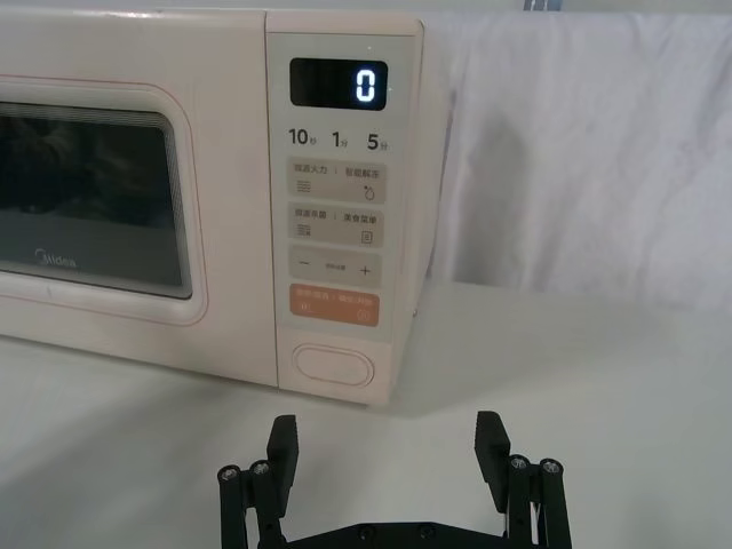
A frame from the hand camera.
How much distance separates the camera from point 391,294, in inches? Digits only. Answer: 10.9
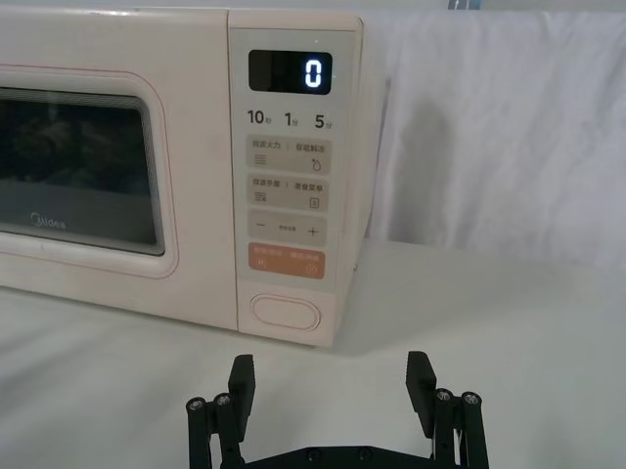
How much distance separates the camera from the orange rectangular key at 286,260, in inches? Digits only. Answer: 11.3
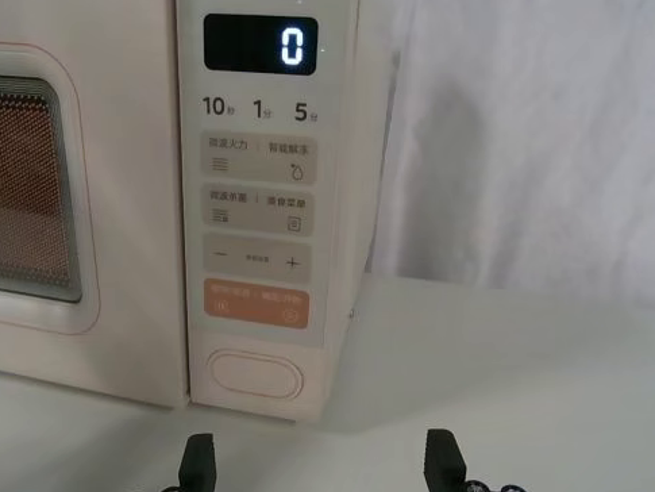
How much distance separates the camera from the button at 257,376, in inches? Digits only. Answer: 12.0
